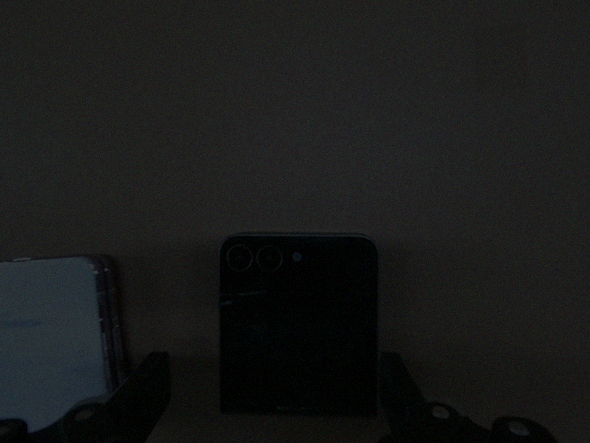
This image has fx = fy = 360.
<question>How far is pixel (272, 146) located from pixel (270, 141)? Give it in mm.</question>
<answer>2 millimeters</answer>
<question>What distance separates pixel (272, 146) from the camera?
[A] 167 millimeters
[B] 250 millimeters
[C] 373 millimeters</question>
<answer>[A]</answer>
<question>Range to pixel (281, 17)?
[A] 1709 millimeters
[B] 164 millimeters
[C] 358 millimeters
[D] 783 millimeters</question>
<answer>[B]</answer>
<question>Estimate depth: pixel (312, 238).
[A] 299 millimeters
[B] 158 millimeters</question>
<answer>[B]</answer>
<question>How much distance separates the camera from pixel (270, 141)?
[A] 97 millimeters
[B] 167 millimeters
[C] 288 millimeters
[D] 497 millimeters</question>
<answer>[B]</answer>
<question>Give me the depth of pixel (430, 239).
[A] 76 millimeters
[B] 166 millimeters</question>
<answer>[B]</answer>
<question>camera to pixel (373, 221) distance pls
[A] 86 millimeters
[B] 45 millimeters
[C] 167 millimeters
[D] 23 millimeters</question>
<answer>[C]</answer>
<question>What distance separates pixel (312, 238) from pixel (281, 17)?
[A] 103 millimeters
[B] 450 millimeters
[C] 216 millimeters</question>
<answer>[A]</answer>
